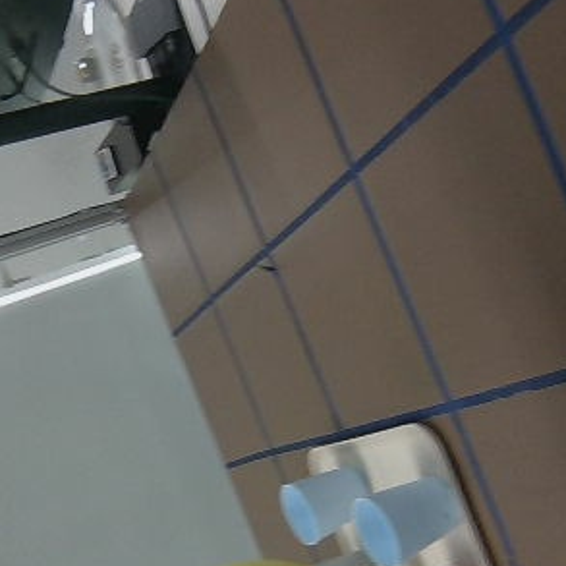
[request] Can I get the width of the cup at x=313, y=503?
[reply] approximately 6.4 cm
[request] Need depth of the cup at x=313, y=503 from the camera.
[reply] approximately 102.2 cm
